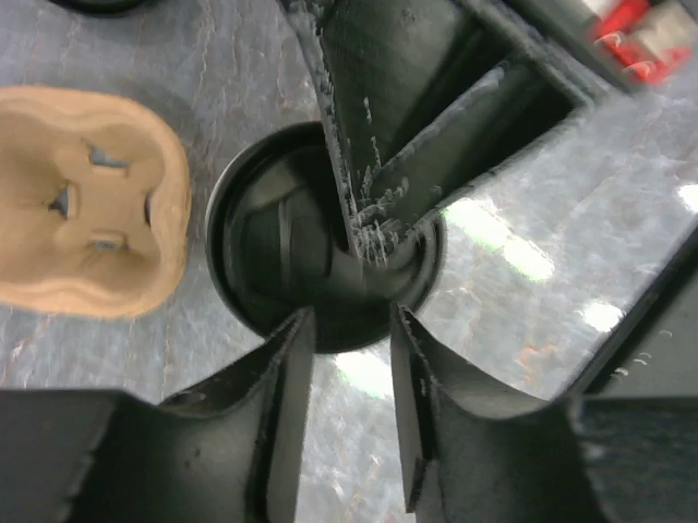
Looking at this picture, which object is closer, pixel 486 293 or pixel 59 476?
pixel 59 476

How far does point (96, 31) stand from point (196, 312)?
0.527ft

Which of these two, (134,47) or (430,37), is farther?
(134,47)

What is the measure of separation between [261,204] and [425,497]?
0.106 m

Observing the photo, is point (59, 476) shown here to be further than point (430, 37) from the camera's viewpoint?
No

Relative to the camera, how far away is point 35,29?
8.70 inches

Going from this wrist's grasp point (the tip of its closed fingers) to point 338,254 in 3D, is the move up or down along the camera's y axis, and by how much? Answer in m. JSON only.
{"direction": "up", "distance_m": 0.022}

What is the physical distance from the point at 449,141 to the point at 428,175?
1.2cm

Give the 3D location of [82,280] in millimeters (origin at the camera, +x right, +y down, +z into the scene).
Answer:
(-132, 9, 206)

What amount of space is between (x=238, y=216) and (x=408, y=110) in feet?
0.253

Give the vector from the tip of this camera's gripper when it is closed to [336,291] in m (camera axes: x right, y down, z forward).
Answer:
(-0.005, -0.009, 0.002)

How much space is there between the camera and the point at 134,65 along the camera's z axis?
22.9 cm

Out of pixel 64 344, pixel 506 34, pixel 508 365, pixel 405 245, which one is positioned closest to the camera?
pixel 506 34

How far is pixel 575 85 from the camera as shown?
0.085 meters

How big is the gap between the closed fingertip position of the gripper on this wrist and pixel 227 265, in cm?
4.8

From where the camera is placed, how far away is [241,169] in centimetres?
14.8

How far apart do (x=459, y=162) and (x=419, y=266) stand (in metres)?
0.053

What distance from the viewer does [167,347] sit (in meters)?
0.255

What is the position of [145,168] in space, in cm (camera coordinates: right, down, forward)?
(-11.6, -5.2, 23.4)

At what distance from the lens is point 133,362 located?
0.254 meters

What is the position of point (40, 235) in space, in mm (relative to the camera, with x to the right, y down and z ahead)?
(-165, -14, 222)

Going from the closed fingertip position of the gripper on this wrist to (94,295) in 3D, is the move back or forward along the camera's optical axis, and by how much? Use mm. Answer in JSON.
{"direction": "forward", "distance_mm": 55}

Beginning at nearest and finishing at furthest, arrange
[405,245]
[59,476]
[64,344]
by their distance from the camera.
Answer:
[59,476] < [405,245] < [64,344]

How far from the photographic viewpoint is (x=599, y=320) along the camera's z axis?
0.926 feet

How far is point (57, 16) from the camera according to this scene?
0.725 ft

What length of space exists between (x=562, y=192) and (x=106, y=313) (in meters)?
0.265

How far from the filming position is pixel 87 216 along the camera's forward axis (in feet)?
0.775
